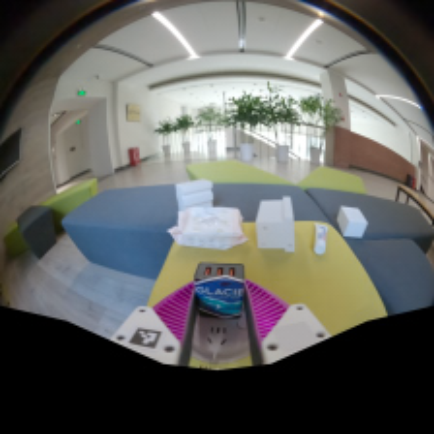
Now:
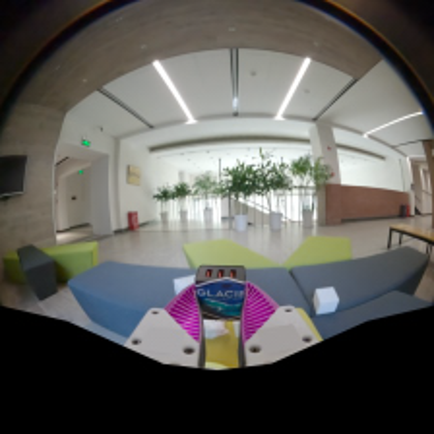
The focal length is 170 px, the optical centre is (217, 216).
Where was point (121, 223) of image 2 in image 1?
[121, 161]
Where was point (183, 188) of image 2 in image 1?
[185, 120]
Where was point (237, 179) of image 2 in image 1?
[243, 108]
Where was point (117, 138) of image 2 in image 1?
[114, 81]
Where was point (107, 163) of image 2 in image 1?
[105, 106]
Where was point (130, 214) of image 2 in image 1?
[131, 150]
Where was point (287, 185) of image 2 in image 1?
[296, 119]
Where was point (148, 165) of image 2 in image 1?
[148, 102]
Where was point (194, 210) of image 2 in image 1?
[198, 142]
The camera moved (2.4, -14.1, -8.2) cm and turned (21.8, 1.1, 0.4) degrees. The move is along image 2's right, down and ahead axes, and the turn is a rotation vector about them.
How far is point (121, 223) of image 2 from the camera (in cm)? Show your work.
In image 1: (121, 161)
Lens distortion: too large to triangulate
Depth by eye ~ 459.0 cm
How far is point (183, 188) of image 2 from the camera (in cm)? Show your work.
In image 1: (185, 120)
Lens distortion: too large to triangulate
Depth by eye ~ 604.0 cm
